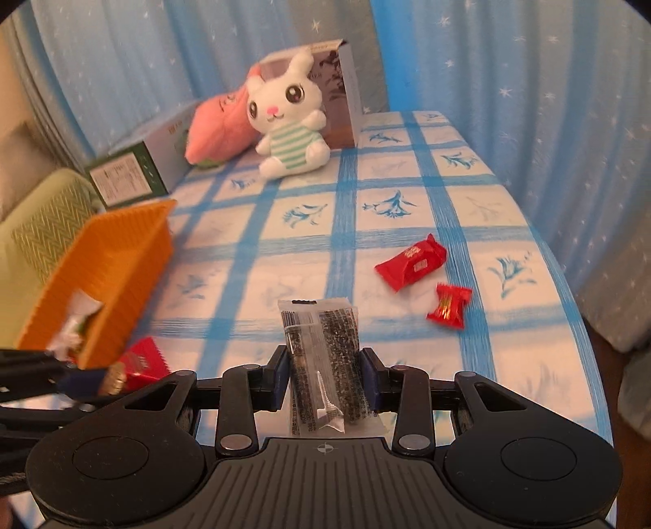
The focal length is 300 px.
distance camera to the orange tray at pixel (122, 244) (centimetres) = 41.0
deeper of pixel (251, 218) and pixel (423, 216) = pixel (251, 218)
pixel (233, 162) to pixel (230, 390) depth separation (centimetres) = 46.8
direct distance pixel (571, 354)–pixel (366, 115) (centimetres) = 59.6
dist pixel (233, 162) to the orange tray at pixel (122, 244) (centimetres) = 26.5
